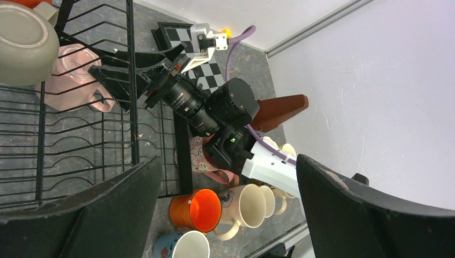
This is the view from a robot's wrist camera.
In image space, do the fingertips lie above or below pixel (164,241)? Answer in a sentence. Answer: The fingertips appear above pixel (164,241) in the picture.
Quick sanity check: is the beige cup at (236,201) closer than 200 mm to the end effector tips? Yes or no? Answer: no
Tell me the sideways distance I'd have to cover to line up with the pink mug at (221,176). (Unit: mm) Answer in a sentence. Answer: The left/right displacement of the pink mug at (221,176) relative to the tool tip is 18 mm to the left.
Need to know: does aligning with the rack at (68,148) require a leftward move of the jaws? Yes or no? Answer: yes
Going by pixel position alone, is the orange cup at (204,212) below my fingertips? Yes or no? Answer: Yes.
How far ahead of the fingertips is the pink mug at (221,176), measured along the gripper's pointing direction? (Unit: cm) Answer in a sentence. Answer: The axial distance from the jaws to the pink mug at (221,176) is 17.7 cm.
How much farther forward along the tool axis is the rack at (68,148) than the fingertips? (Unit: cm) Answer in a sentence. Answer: The gripper's remaining advance to be level with the rack at (68,148) is 15.0 cm.
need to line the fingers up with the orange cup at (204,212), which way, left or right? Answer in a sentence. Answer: Horizontally, the orange cup at (204,212) is offset from the gripper to the left.
